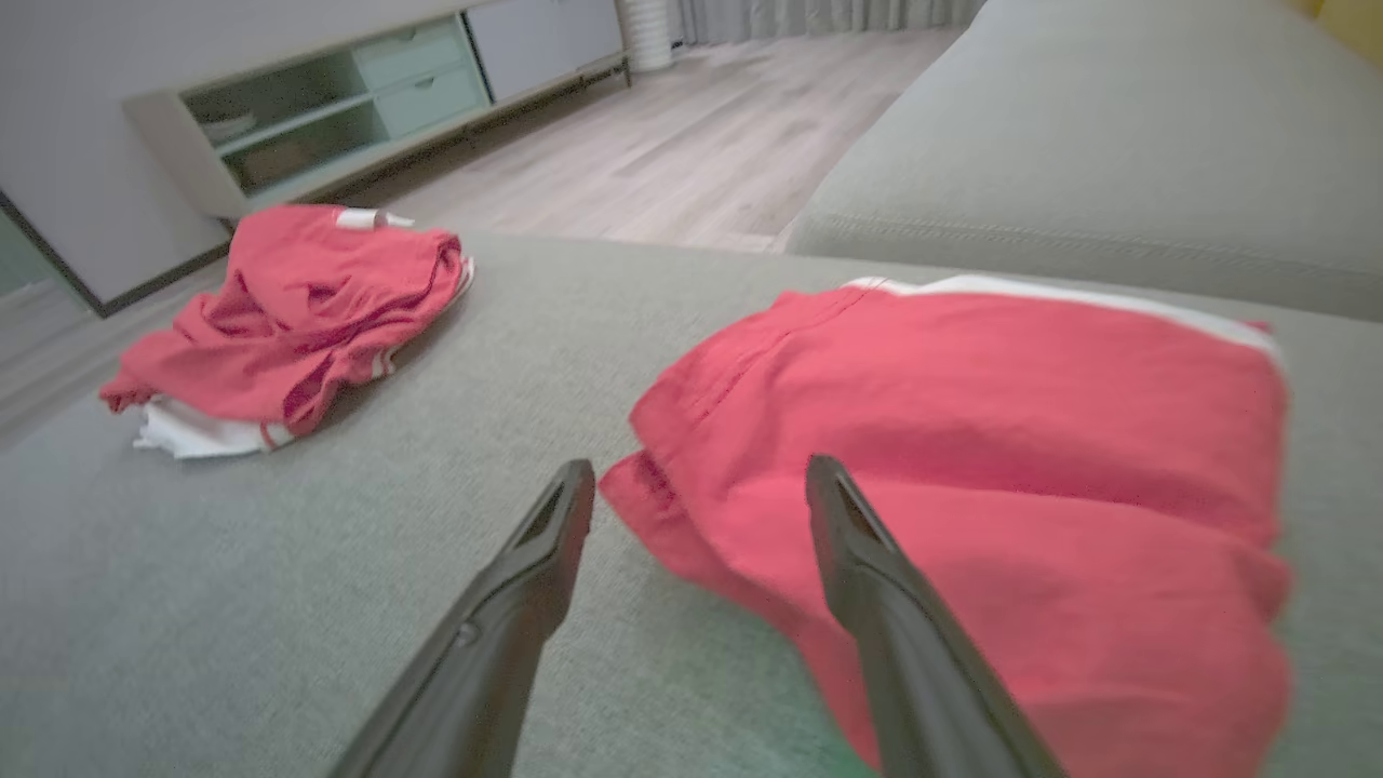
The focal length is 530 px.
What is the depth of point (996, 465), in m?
0.138
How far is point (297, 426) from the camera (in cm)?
26.3
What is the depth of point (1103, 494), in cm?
12.9
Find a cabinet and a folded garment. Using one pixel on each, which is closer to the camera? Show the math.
Cabinet: pixel (358, 97), depth ~ 169.1 cm
Folded garment: pixel (971, 432), depth ~ 14.1 cm
Comparison: 14.1 < 169.1
Answer: folded garment
